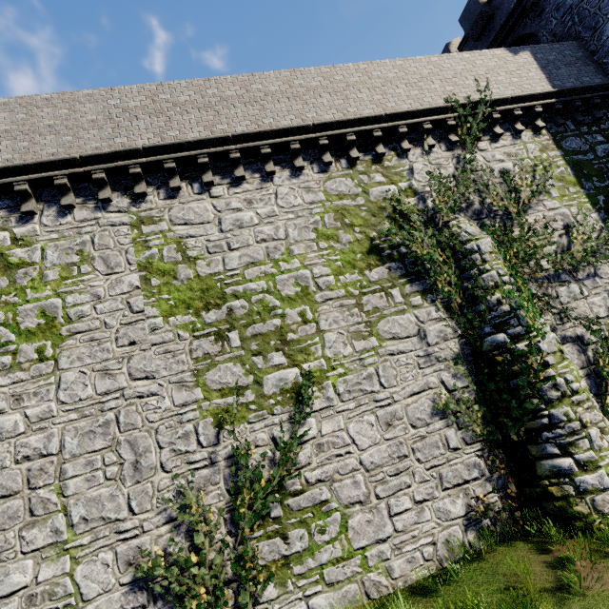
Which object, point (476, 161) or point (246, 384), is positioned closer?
point (246, 384)

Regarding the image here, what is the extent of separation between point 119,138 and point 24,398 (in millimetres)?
7573

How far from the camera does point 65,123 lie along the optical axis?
9070mm

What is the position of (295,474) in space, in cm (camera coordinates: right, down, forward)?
(-23, 425, 762)

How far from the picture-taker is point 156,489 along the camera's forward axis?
23.6 feet

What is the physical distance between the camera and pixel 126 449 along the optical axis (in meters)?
7.33

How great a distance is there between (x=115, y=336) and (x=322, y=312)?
220 inches

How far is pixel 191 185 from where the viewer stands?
9.57 meters

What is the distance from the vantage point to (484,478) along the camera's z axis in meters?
8.15

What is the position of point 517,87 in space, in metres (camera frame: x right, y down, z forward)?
(8.36, -8.55, 11.98)

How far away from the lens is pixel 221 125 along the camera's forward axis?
9.74 meters

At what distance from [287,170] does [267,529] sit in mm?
10232

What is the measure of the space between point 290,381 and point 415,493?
4.28m

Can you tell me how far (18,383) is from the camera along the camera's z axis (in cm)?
745

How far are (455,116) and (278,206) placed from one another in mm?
7604

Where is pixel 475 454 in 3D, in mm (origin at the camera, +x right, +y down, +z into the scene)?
(4514, 3961, 8047)

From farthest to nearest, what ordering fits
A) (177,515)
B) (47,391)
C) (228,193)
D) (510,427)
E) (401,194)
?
(401,194) → (228,193) → (510,427) → (47,391) → (177,515)

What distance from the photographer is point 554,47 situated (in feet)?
42.6

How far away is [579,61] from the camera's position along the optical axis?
12.9 meters

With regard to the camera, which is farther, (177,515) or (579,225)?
(579,225)

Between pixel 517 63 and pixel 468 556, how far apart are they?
1737 cm

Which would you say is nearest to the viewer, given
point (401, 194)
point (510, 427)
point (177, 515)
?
point (177, 515)

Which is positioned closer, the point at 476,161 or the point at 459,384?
the point at 459,384
